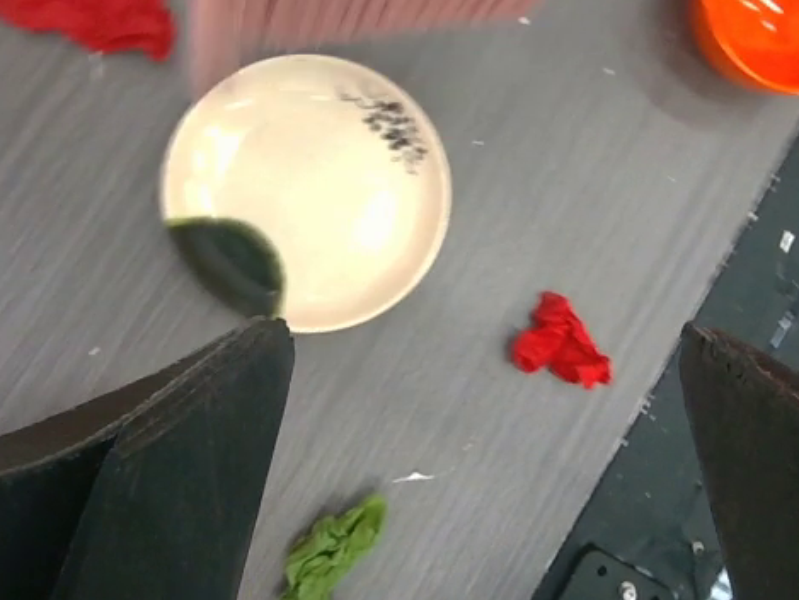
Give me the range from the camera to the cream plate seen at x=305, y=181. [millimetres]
375 millimeters.

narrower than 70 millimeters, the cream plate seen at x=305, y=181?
Nope.

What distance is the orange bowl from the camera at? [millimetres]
411 millimeters.

